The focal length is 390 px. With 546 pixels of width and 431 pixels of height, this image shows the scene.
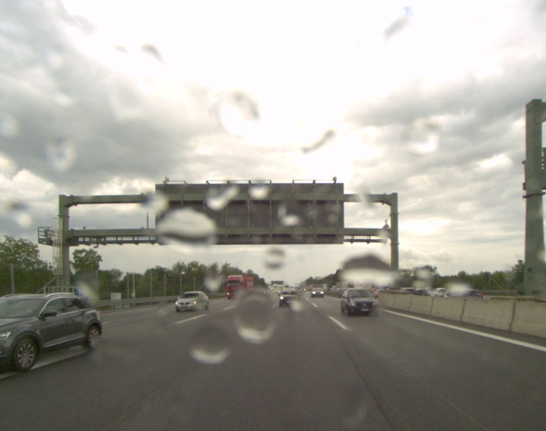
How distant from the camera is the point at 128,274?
49.1 metres

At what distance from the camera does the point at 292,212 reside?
118 ft

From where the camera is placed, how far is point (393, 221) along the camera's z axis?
34.8 meters

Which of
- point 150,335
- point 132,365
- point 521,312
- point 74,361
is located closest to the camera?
point 132,365

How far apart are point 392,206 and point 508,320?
79.6ft

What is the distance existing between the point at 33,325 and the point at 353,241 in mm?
29872

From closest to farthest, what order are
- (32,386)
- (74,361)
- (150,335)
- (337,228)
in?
(32,386) → (74,361) → (150,335) → (337,228)

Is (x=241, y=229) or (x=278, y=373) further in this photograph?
(x=241, y=229)

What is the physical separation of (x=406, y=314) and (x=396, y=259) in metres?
14.4

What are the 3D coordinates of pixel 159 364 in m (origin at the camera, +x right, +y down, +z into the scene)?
(-2.59, 3.35, 8.52)

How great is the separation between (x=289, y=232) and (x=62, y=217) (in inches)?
791

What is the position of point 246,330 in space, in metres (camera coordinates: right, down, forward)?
(-1.02, 4.39, 14.51)

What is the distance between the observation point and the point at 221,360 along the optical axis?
865 cm

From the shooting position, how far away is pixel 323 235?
35.1 m

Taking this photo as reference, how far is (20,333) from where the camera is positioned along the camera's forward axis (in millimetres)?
7670

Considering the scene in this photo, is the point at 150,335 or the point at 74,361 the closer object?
the point at 74,361

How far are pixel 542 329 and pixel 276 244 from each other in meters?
27.9

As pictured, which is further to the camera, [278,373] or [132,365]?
[132,365]

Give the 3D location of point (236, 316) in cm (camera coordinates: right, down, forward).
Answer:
(-211, 583, 2207)

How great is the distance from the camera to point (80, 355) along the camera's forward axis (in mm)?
9801

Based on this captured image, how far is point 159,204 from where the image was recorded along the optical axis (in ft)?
121

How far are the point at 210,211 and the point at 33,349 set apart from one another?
1129 inches

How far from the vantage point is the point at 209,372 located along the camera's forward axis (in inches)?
291
